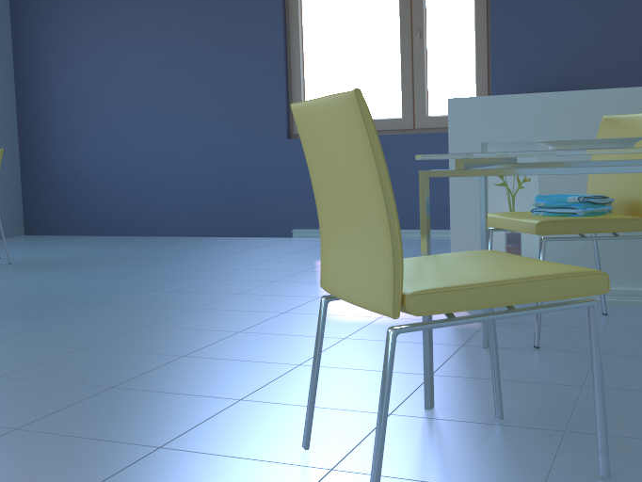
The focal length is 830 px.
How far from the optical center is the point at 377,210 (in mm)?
1352

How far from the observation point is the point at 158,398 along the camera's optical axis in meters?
2.11

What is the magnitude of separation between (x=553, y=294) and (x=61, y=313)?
238 centimetres

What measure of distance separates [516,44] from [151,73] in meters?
2.76

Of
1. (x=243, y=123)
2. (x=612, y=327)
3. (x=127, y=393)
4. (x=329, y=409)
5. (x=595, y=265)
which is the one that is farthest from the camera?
(x=243, y=123)

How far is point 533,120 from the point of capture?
316cm

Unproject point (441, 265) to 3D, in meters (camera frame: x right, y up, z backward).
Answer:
(0.23, -0.05, -1.62)

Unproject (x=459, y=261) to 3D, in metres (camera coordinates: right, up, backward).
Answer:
(0.28, -0.04, -1.66)

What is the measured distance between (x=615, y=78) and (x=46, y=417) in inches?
165

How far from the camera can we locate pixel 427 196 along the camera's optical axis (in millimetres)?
1905

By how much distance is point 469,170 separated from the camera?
184 cm

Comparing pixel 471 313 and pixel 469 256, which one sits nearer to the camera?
pixel 469 256

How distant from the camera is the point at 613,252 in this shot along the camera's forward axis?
10.2 ft

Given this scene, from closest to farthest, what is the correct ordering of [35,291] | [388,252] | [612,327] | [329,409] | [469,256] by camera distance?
1. [388,252]
2. [469,256]
3. [329,409]
4. [612,327]
5. [35,291]

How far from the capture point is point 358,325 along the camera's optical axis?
2.92m

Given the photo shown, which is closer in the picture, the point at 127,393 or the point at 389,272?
the point at 389,272

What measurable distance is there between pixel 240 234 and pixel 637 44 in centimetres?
300

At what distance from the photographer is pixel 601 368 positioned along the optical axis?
147 cm

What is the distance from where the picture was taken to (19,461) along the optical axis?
1695mm

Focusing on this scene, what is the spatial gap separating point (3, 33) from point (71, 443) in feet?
19.0

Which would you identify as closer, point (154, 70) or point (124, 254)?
point (124, 254)

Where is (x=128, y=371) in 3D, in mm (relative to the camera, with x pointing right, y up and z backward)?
(-550, -372, -2388)

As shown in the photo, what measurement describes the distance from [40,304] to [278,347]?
56.3 inches
